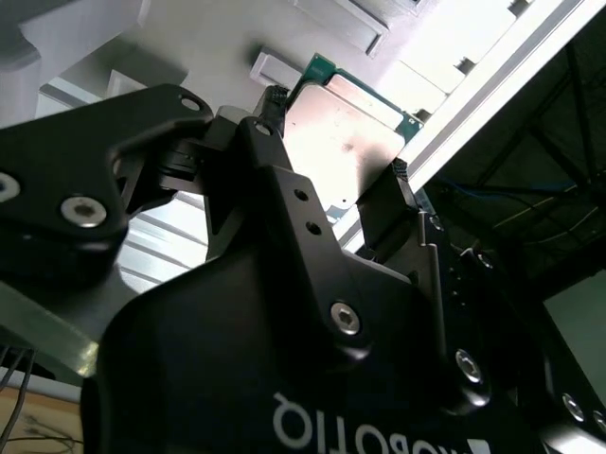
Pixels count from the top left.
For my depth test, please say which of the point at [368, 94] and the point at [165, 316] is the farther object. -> The point at [368, 94]
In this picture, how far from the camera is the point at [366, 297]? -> 8.8 centimeters
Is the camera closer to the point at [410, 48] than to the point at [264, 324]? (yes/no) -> No
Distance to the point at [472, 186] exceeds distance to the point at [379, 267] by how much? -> 108.7 centimeters
